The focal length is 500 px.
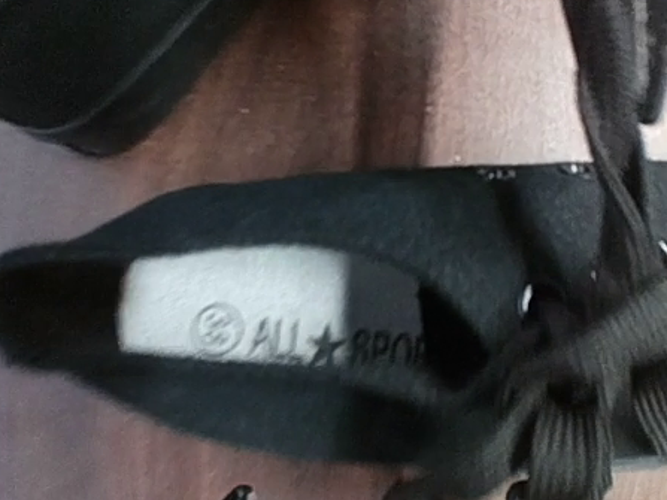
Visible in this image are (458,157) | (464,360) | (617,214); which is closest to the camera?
(617,214)

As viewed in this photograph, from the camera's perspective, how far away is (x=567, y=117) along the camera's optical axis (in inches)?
5.55

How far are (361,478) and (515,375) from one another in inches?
3.33

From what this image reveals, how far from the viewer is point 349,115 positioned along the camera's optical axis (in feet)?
0.484

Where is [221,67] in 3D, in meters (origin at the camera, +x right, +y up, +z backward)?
(-0.037, 0.058, -0.153)

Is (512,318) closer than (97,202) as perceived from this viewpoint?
Yes

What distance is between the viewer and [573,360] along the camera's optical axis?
69 mm

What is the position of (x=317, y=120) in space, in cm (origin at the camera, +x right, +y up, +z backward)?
(-0.5, 3.9, -14.8)

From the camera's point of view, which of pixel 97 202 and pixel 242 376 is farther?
pixel 97 202

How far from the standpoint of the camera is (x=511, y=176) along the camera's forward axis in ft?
0.314

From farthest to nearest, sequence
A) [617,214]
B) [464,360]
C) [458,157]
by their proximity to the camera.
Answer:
[458,157]
[464,360]
[617,214]

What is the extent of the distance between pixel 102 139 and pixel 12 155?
0.053 metres

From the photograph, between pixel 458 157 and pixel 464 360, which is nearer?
pixel 464 360

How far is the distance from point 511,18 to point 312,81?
6.8 cm

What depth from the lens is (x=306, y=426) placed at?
0.103 metres

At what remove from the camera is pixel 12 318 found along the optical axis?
0.079 m

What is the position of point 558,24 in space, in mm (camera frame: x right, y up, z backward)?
(73, 76, -143)

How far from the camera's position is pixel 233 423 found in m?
0.103

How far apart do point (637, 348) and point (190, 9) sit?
0.430 ft

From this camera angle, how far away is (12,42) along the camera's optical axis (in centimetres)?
9.7

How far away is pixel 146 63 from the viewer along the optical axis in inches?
4.97

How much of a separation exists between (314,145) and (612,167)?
0.321 ft

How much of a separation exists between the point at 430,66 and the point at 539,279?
89 millimetres
